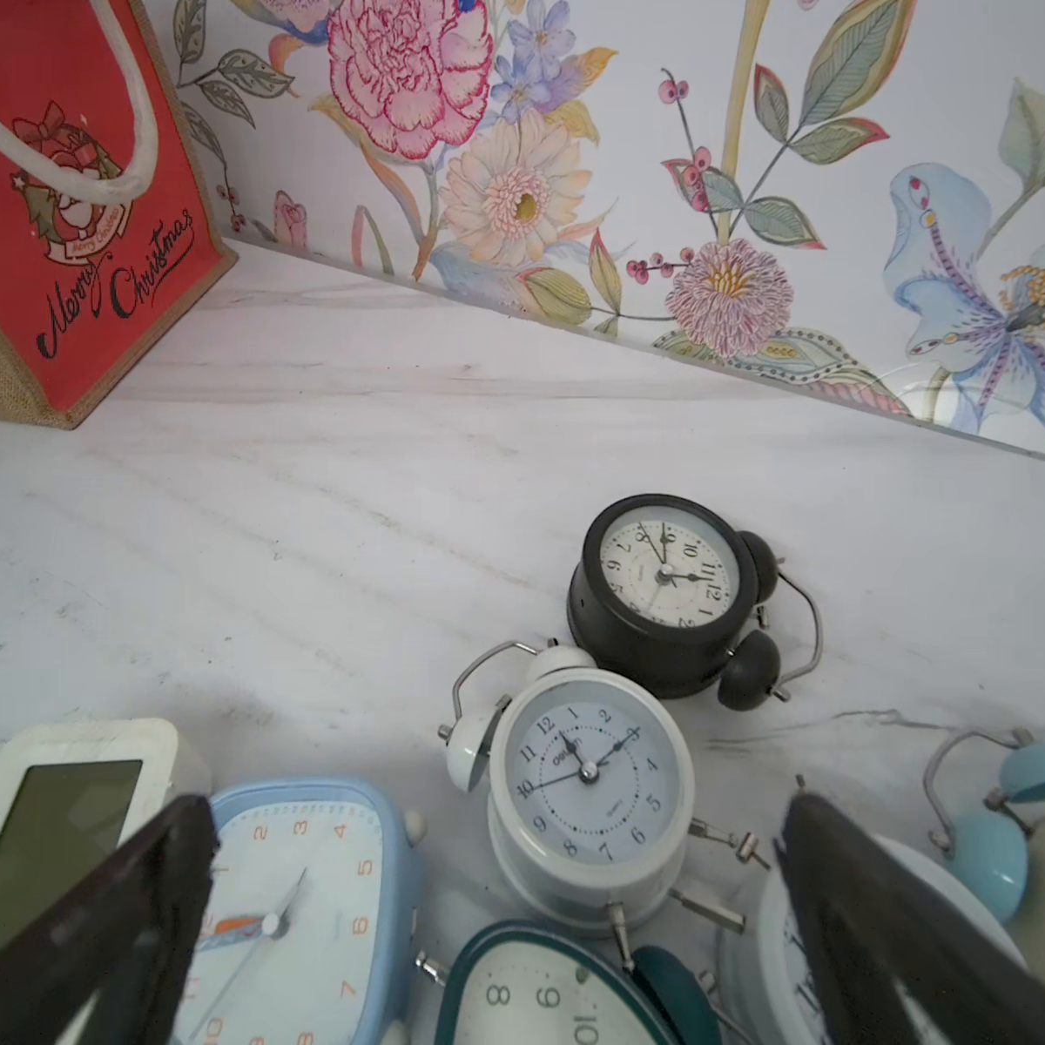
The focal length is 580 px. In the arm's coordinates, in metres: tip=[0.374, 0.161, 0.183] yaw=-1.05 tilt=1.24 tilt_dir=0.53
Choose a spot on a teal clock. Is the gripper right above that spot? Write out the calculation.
Teal clock: pixel (537, 994)
Where the gripper would land: (506, 972)
Offset right in the picture ~ 0.010 m
Offset up in the picture ~ -0.005 m
Picture right, in the arm's axes = (cos(yaw), sin(yaw)) = (cos(-1.05), sin(-1.05)) = (0.498, -0.867)
Picture up, in the arm's axes = (-sin(yaw), cos(yaw)) = (0.867, 0.498)
Move = offset right * picture right + offset up * picture up = 0.010 * (0.498, -0.867) + (-0.005) * (0.867, 0.498) = (0.001, -0.011) m
Goal = tip + move = (0.374, 0.161) + (0.001, -0.011) = (0.375, 0.150) m
Distance to move = sqrt(0.001**2 + (-0.011)**2) = 0.011 m
Lined up (within 0.02 m)? 0.011 < 0.02, so yes
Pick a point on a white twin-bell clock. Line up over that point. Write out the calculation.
White twin-bell clock: pixel (585, 785)
Where the gripper would land: (506, 972)
Offset right in the picture ~ 0.030 m
Offset up in the picture ~ 0.053 m
Picture right, in the arm's axes = (cos(yaw), sin(yaw)) = (cos(-1.05), sin(-1.05)) = (0.498, -0.867)
Picture up, in the arm's axes = (-sin(yaw), cos(yaw)) = (0.867, 0.498)
Move = offset right * picture right + offset up * picture up = 0.030 * (0.498, -0.867) + 0.053 * (0.867, 0.498) = (0.061, 0.000) m
Goal = tip + move = (0.374, 0.161) + (0.061, 0.000) = (0.435, 0.161) m
Distance to move = sqrt(0.061**2 + 0.000**2) = 0.061 m
Lined up to begin with (within 0.02 m)? 0.061 >= 0.02, so no
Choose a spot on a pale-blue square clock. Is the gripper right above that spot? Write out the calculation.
Pale-blue square clock: pixel (302, 894)
Where the gripper would land: (506, 972)
Offset right in the picture ~ -0.073 m
Offset up in the picture ~ 0.022 m
Picture right, in the arm's axes = (cos(yaw), sin(yaw)) = (cos(-1.05), sin(-1.05)) = (0.498, -0.867)
Picture up, in the arm's axes = (-sin(yaw), cos(yaw)) = (0.867, 0.498)
Move = offset right * picture right + offset up * picture up = -0.073 * (0.498, -0.867) + 0.022 * (0.867, 0.498) = (-0.017, 0.074) m
Goal = tip + move = (0.374, 0.161) + (-0.017, 0.074) = (0.357, 0.235) m
Distance to move = sqrt((-0.017)**2 + 0.074**2) = 0.076 m
Lined up (within 0.02 m)? 0.076 >= 0.02, so no
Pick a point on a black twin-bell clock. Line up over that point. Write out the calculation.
Black twin-bell clock: pixel (664, 589)
Where the gripper would land: (506, 972)
Offset right in the picture ~ 0.075 m
Offset up in the picture ~ 0.135 m
Picture right, in the arm's axes = (cos(yaw), sin(yaw)) = (cos(-1.05), sin(-1.05)) = (0.498, -0.867)
Picture up, in the arm's axes = (-sin(yaw), cos(yaw)) = (0.867, 0.498)
Move = offset right * picture right + offset up * picture up = 0.075 * (0.498, -0.867) + 0.135 * (0.867, 0.498) = (0.154, 0.002) m
Goal = tip + move = (0.374, 0.161) + (0.154, 0.002) = (0.528, 0.163) m
Distance to move = sqrt(0.154**2 + 0.002**2) = 0.154 m
Lined up to begin with (within 0.02 m)? 0.154 >= 0.02, so no
